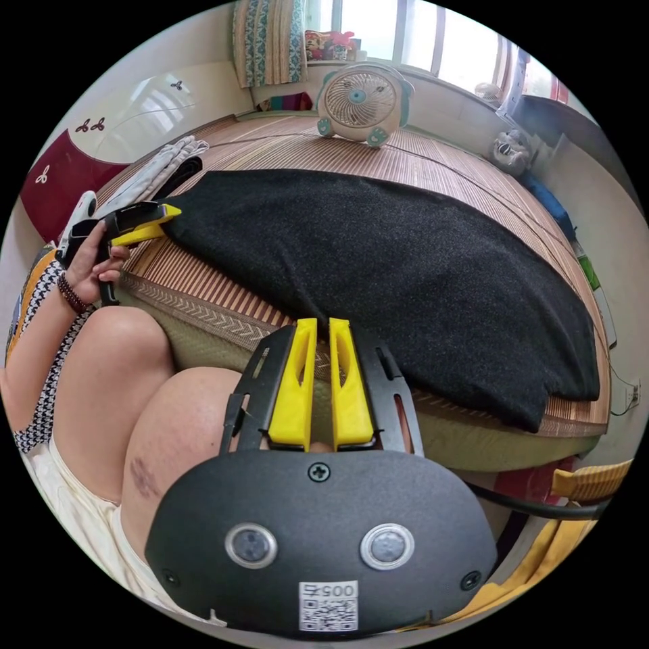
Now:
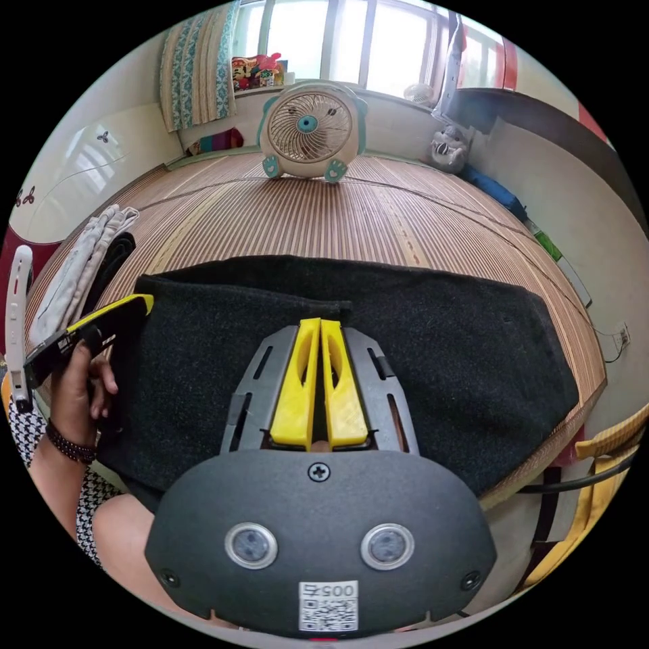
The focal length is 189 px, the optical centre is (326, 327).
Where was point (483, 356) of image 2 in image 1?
[444, 269]
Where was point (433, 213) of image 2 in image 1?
[457, 184]
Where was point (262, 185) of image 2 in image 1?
[313, 140]
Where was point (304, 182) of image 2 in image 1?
[350, 143]
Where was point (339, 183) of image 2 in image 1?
[379, 148]
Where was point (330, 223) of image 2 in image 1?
[354, 170]
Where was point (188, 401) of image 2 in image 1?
[210, 241]
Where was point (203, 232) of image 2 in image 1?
[256, 164]
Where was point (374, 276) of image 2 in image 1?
[365, 197]
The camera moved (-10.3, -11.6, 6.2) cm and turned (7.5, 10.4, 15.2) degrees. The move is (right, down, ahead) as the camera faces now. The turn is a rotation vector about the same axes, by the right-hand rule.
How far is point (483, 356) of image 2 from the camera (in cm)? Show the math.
In image 1: (444, 269)
Lens distortion: too large to triangulate
Depth ~ 18.7 cm
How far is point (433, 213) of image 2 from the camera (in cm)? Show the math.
In image 1: (457, 184)
Lens distortion: too large to triangulate
Depth ~ 40.4 cm
